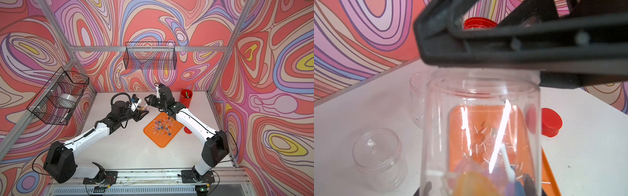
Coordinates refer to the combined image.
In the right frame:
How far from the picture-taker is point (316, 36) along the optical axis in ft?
1.147

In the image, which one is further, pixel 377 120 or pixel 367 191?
pixel 377 120

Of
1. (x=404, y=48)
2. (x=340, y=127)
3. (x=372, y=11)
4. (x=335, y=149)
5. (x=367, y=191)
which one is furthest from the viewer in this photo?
(x=404, y=48)

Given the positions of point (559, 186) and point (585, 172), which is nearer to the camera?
point (559, 186)

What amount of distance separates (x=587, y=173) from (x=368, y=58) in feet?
2.043

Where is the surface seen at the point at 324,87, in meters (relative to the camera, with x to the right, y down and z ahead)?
(-0.370, -0.025, 0.405)

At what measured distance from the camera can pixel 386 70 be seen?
513 mm

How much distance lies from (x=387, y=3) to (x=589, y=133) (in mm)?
636

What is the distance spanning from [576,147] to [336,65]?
63.7 centimetres

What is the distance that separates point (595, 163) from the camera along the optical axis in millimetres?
385

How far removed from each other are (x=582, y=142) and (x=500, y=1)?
0.588 m

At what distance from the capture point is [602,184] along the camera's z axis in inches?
13.91

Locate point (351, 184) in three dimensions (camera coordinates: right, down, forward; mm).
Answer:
(-213, 144, 283)

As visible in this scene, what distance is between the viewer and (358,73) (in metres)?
0.455

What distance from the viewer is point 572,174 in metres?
0.358

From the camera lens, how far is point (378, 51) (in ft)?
1.544

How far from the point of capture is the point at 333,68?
15.77 inches
